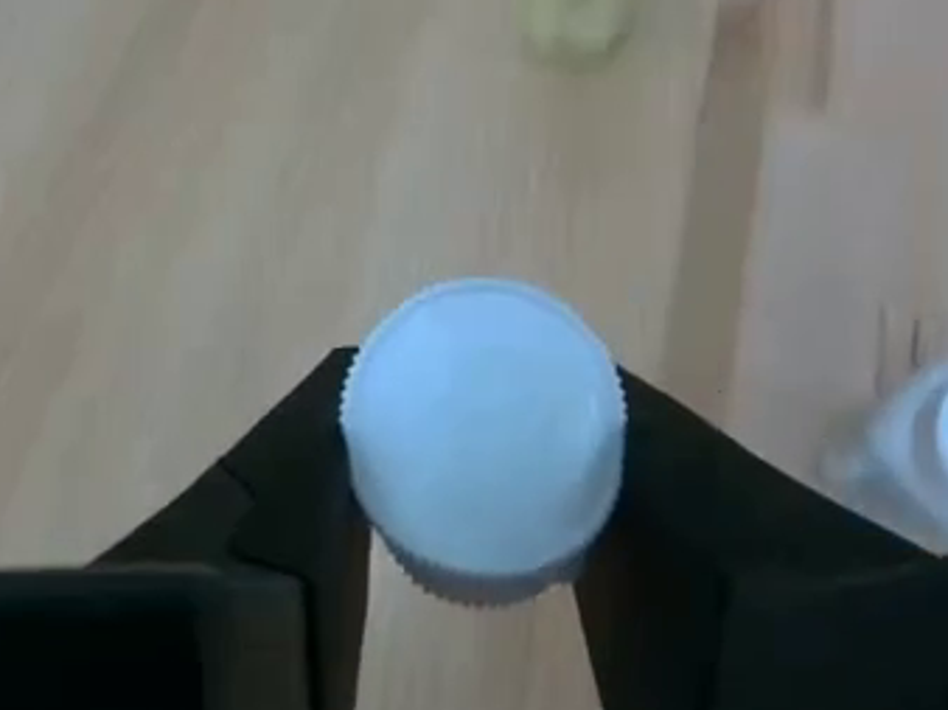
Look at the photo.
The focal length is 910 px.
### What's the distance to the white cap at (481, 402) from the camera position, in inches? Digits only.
3.2

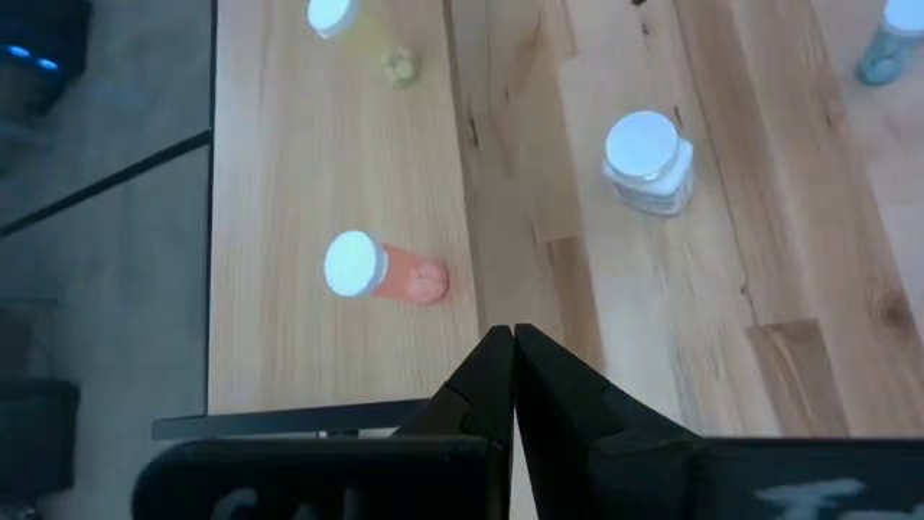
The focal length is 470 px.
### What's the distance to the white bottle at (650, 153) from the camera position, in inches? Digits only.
10.3

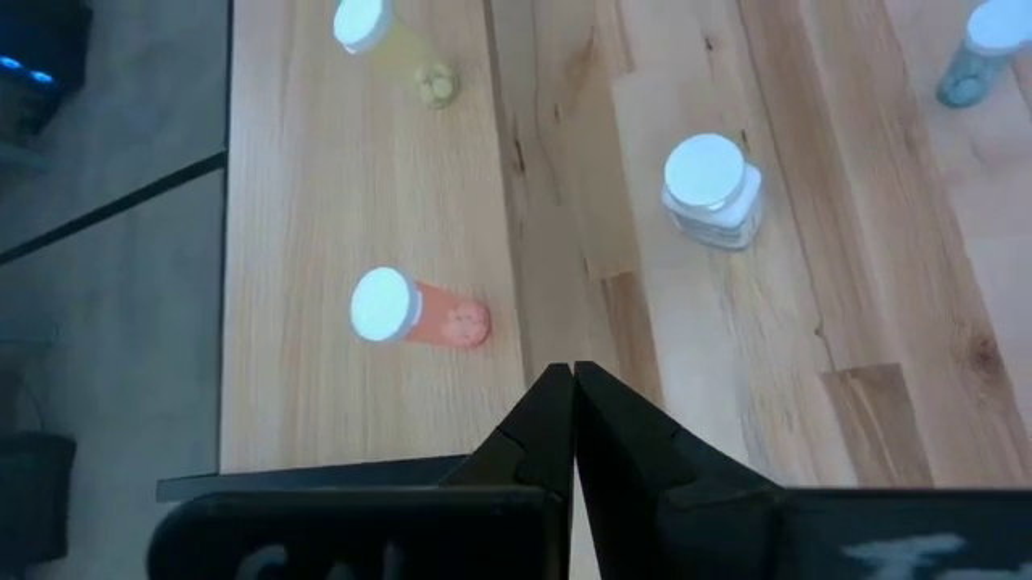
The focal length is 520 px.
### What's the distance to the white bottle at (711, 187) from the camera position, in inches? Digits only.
10.4

